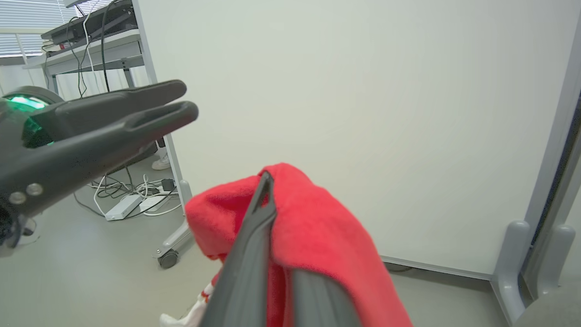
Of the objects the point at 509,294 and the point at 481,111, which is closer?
the point at 481,111

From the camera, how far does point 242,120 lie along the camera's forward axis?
67.4cm

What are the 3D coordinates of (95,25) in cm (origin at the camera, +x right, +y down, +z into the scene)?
(-82.0, -58.1, 93.6)

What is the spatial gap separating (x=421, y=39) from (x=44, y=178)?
1.854 ft

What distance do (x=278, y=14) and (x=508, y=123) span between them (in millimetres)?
525

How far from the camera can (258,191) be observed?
84mm

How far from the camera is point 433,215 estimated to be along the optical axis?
1.903 feet

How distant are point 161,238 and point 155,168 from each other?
94.0 centimetres

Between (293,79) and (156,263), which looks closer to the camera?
(293,79)

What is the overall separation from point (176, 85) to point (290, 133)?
19.85 inches

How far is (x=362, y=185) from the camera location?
61.8 centimetres

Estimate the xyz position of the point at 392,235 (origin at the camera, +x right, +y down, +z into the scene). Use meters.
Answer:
(0.270, 0.193, 0.640)

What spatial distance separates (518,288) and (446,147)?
39.1 cm

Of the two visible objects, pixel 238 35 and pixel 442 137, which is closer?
pixel 442 137

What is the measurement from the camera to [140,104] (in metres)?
0.13

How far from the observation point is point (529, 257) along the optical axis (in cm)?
53.4

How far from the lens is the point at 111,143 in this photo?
8.8cm

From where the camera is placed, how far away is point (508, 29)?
40.7 centimetres

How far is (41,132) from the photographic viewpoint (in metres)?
0.11

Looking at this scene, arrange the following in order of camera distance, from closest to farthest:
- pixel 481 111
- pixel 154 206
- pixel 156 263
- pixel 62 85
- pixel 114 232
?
pixel 481 111 < pixel 156 263 < pixel 114 232 < pixel 154 206 < pixel 62 85

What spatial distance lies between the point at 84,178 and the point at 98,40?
1204mm

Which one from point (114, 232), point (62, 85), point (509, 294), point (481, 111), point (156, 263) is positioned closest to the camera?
point (481, 111)

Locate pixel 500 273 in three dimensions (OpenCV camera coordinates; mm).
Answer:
(503, 263, 561)
